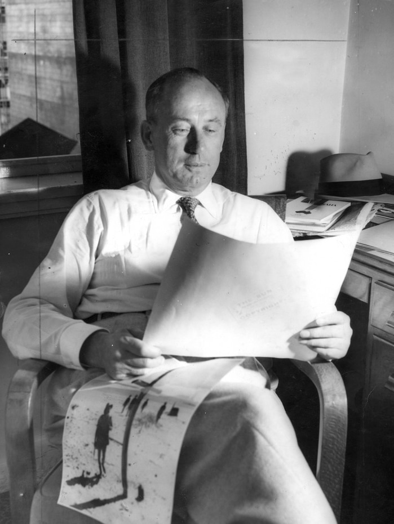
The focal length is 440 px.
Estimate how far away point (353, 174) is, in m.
1.209
